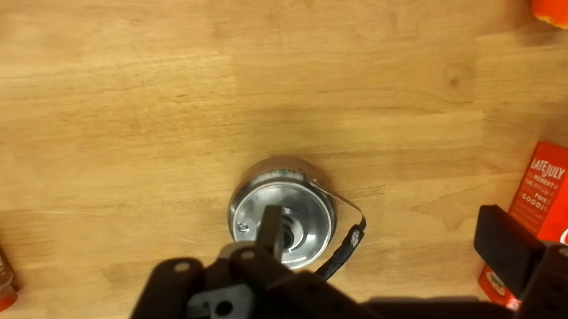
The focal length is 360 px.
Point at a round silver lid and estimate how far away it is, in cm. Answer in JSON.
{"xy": [279, 188], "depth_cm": 33.6}
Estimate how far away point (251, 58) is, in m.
0.368
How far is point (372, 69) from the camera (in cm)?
37.8
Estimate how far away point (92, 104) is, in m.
0.375
